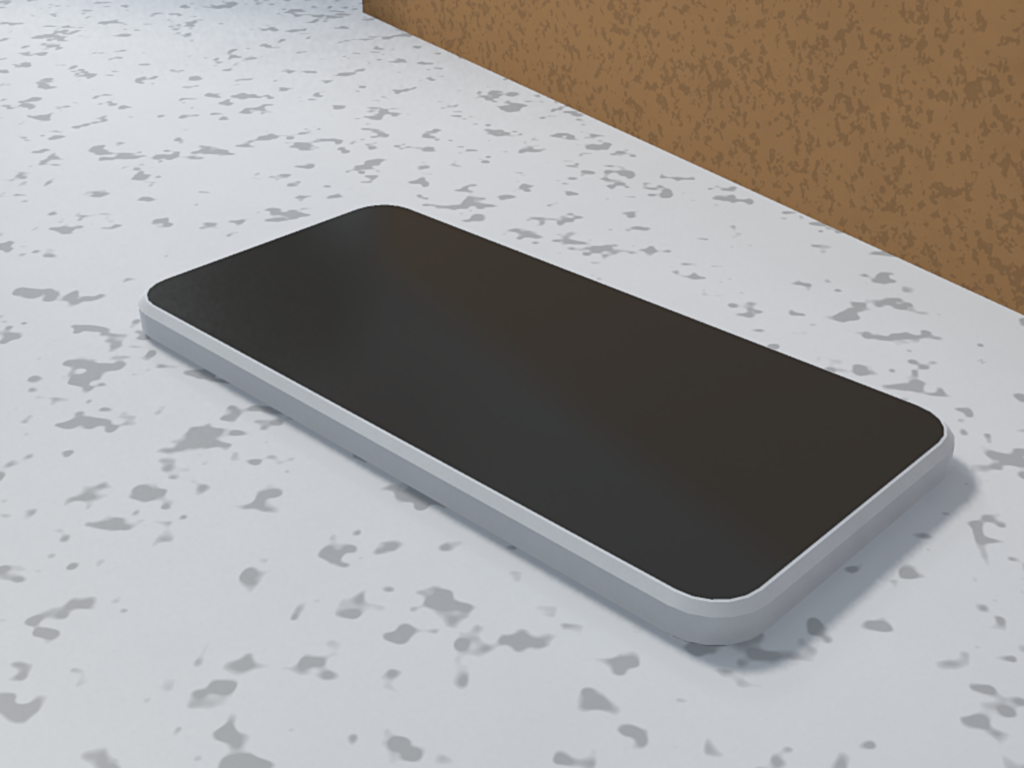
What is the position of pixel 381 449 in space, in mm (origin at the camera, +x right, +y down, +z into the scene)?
(-22, 11, 220)

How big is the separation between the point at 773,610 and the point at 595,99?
0.755 feet

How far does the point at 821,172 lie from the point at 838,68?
0.03 m

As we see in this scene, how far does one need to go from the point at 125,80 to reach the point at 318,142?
9.1cm

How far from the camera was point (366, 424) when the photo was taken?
8.79 inches

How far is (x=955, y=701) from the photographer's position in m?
0.18

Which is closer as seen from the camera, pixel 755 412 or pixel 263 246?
pixel 755 412

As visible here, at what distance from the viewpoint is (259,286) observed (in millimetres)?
269

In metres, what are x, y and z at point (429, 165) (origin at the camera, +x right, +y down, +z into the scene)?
(-0.022, -0.059, 0.354)

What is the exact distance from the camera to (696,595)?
183mm

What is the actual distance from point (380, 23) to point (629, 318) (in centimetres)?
26.5

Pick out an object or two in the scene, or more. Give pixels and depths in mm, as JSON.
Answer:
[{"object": "phone", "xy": [563, 413], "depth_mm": 226}]

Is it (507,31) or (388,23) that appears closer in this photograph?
(507,31)

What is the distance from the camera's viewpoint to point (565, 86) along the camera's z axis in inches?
15.58

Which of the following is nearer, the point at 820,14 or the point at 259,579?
the point at 259,579

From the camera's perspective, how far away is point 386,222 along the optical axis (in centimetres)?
29.9

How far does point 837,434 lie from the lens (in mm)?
220

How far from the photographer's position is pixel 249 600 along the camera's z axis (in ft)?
0.64
